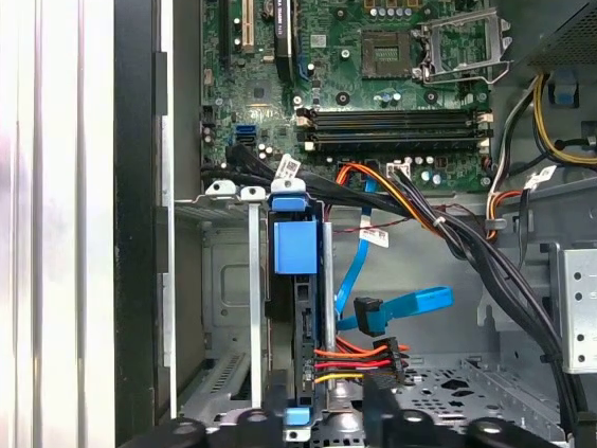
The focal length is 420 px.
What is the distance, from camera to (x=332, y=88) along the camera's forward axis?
14.11 inches

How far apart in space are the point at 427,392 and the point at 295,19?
28.1 cm

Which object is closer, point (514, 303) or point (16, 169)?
point (514, 303)

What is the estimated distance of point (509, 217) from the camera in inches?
12.69

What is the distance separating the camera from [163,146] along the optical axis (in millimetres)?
204

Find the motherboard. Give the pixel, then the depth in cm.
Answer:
(377, 63), 35.8 cm

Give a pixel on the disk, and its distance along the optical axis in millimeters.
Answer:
(304, 320), 215 millimeters

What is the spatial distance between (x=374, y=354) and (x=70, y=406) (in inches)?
11.70

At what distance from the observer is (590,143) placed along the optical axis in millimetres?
358

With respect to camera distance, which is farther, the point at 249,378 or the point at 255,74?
the point at 255,74

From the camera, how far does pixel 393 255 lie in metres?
0.368

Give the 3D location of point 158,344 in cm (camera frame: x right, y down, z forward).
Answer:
(-6.6, 5.7, 19.7)

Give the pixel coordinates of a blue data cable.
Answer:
(409, 305)

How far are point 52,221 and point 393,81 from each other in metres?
0.325

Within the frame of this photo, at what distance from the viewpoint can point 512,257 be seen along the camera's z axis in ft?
1.024

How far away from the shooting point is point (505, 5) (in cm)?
33.7

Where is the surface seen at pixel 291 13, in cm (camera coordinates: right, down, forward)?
(-0.5, -14.6, 29.1)

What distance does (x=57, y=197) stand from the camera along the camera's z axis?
0.375 m

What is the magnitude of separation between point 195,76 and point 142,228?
18.7 centimetres

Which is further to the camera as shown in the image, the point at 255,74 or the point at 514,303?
the point at 255,74
